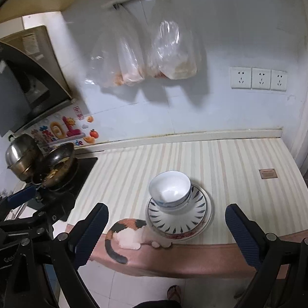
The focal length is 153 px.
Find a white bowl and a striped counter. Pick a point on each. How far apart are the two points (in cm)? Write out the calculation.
White bowl: at (169, 189), depth ≈ 43.8 cm
Striped counter: at (241, 167), depth ≈ 54.1 cm
Gap in the image plane ≈ 28.4 cm
Depth gap = 54.1 - 43.8 = 10.3 cm
Straight-line distance = √(gap in the image plane² + depth gap²) = √(28.4² + 10.3²) = 30.2 cm
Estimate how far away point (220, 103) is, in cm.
56.3
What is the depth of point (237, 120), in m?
0.61
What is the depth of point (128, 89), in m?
0.57
